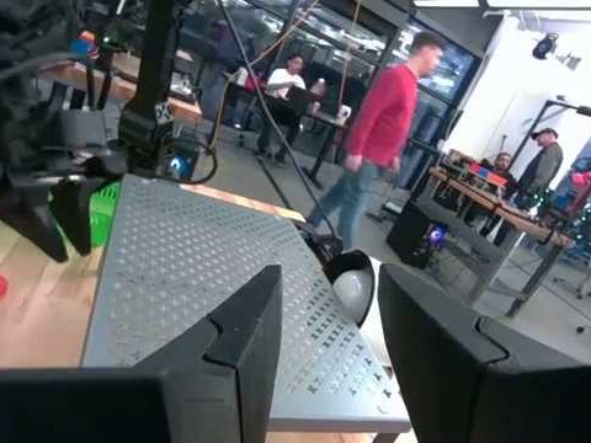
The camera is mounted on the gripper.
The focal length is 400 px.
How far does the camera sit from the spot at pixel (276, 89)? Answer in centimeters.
441.5 cm
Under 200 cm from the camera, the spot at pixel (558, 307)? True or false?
false
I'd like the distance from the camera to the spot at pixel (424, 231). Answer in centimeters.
359.2 cm
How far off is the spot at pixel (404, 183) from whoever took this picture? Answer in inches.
207.4 in
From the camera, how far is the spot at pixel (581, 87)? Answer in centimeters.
431.0 cm
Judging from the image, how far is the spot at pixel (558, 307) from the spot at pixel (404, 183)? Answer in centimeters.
223.6 cm
